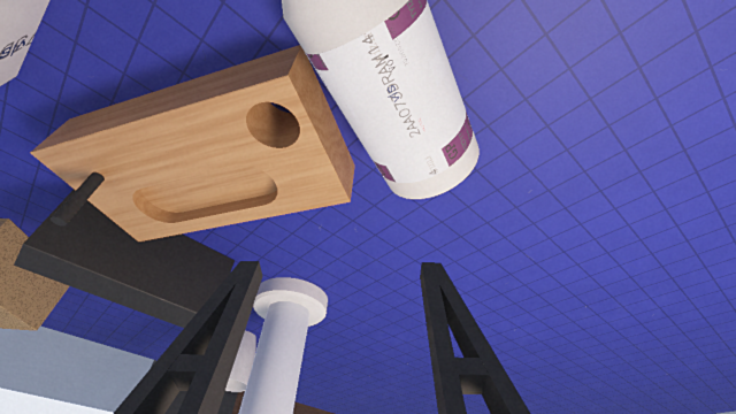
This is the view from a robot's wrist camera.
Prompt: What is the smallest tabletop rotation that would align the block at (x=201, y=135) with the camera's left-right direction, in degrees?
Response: 18°

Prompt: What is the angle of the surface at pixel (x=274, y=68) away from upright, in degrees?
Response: 0°

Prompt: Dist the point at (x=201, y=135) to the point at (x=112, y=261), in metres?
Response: 0.172 m

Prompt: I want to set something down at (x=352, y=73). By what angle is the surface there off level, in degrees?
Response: 14°

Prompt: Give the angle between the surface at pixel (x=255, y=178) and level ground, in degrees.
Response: 0°

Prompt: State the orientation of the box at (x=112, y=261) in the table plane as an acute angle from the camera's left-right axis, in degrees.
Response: 45°

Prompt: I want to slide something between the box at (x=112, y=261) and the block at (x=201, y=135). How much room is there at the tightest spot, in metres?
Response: 0.022 m

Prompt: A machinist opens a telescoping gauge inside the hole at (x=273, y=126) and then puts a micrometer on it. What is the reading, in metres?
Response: 0.033 m

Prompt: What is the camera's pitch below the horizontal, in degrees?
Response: 44°

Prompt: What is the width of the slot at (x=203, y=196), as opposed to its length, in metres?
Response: 0.039 m

